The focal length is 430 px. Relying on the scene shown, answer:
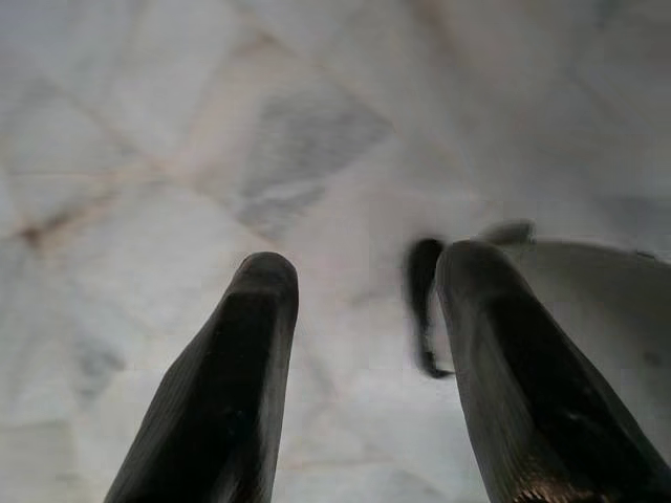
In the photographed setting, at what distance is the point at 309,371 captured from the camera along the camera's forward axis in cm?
65.5

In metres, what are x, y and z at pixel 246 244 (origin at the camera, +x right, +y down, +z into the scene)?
(-0.141, -0.011, 0.650)

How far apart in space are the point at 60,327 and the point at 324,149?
22.30 inches

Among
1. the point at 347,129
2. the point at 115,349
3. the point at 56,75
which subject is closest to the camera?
the point at 347,129

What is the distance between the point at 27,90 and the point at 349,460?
90.9 cm

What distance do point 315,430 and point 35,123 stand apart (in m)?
0.779

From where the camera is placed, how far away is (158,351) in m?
0.699

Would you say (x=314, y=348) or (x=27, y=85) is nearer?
(x=314, y=348)

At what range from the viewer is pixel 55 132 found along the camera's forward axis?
809 millimetres

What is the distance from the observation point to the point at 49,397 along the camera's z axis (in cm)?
76.4

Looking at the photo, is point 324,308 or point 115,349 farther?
point 115,349

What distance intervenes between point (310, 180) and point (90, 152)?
453 mm

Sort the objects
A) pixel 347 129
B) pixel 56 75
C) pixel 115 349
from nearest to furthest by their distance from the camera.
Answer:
1. pixel 347 129
2. pixel 115 349
3. pixel 56 75

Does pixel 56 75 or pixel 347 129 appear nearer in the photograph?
pixel 347 129

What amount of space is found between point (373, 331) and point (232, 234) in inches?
10.27

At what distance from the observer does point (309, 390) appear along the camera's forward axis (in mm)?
658

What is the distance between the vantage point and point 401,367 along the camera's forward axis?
2.083 ft

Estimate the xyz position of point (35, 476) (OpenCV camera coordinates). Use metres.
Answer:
(-0.565, 0.418, 0.788)

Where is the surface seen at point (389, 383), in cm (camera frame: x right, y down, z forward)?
(7.6, 19.8, 64.0)

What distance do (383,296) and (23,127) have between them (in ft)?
2.519

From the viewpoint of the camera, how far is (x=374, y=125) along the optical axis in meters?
0.615

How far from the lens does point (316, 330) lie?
2.124 feet

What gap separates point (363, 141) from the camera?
2.024 feet
